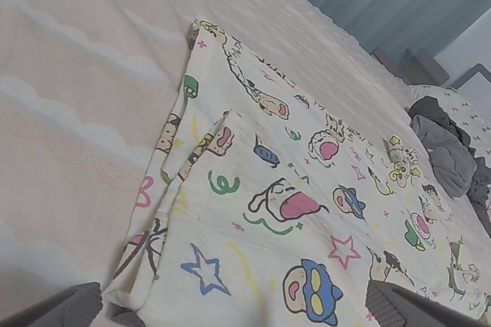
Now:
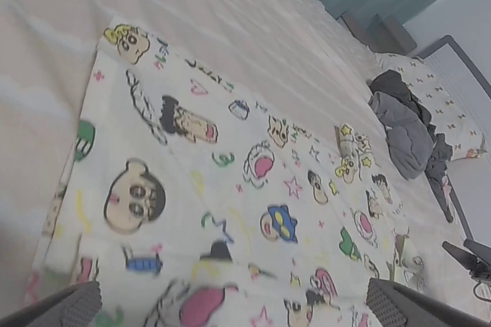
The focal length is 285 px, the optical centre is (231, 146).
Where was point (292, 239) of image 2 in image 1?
[362, 218]
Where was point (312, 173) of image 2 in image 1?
[370, 169]
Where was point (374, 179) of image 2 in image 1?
[425, 188]
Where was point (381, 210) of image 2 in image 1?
[434, 217]
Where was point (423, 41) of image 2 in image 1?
[454, 72]
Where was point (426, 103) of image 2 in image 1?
[464, 128]
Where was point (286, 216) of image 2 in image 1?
[354, 198]
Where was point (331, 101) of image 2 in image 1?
[376, 118]
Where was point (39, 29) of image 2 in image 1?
[134, 18]
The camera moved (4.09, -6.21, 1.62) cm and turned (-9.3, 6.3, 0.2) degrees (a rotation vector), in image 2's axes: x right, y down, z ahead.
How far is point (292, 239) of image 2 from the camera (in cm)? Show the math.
Same point in image 1: (362, 218)
Lens distortion: too large to triangulate
Depth ≈ 27.8 cm
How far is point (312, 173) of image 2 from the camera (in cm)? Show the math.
Same point in image 1: (370, 169)
Lens distortion: too large to triangulate
Depth ≈ 35.5 cm
